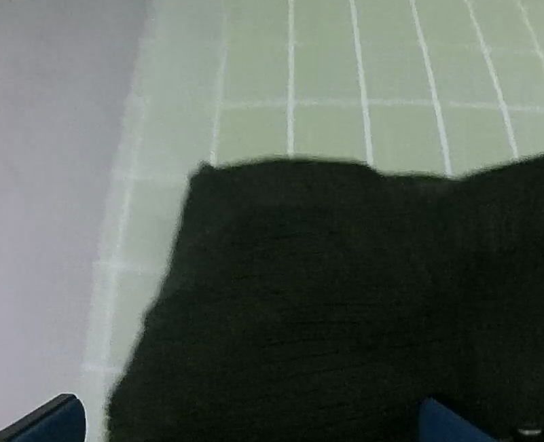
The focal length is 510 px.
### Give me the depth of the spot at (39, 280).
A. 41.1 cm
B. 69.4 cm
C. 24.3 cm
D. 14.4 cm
C. 24.3 cm

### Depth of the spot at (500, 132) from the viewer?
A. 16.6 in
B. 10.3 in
B. 10.3 in

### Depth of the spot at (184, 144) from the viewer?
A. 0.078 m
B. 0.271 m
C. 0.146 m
B. 0.271 m

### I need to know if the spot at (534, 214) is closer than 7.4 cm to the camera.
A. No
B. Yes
A. No

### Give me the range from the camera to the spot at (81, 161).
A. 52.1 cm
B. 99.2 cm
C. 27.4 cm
C. 27.4 cm

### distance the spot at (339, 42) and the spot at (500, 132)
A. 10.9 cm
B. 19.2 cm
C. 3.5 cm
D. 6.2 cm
A. 10.9 cm

